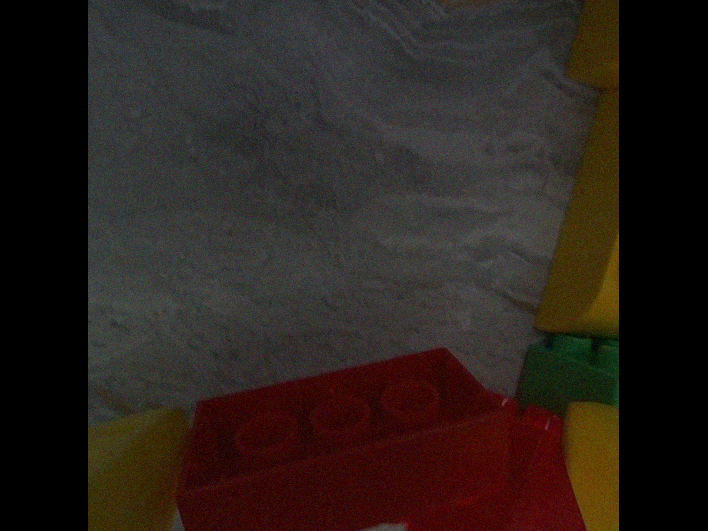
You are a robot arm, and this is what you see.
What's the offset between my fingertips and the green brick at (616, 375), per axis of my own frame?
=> Right: 0.057 m / up: 0.005 m / forward: 0.012 m
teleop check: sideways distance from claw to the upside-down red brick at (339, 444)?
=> Left: 0.006 m
